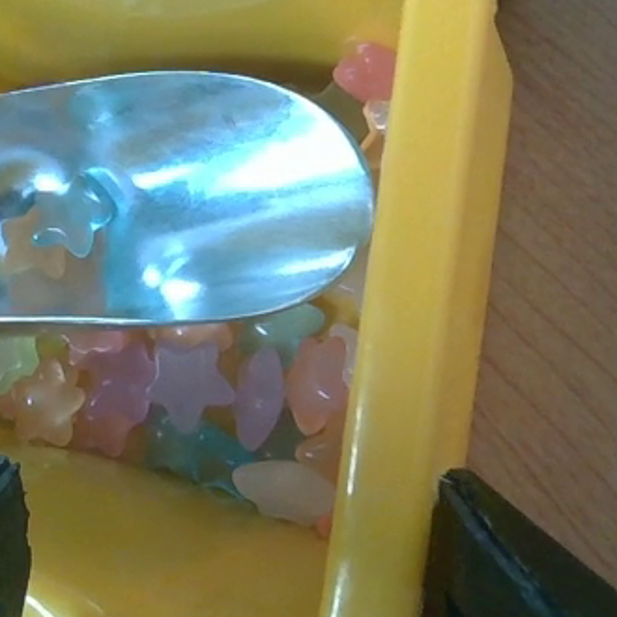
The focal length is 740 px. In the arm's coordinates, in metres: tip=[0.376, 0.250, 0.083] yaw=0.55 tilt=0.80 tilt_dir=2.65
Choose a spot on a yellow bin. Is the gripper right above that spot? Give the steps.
Yellow bin: at (429, 79)
Spot straight below the gripper: (388, 469)
Gap right in the picture ≈ 0.030 m
Gap up in the picture ≈ 0.051 m
Picture right, in the arm's axes = (cos(yaw), sin(yaw)) = (cos(0.55), sin(0.55)) = (0.853, 0.523)
Picture up, in the arm's axes = (-sin(yaw), cos(yaw)) = (-0.523, 0.853)
Move = gap right × picture right + gap up × picture up = 0.030 × (0.853, 0.523) + 0.051 × (-0.523, 0.853) = (-0.001, 0.059) m
Target = tip + move = (0.376, 0.250) + (-0.001, 0.059) = (0.375, 0.309) m
Distance to move = √((-0.001)² + 0.059²) = 0.059 m
Lined up (within 0.02 m)? 0.059 ≥ 0.02, so no
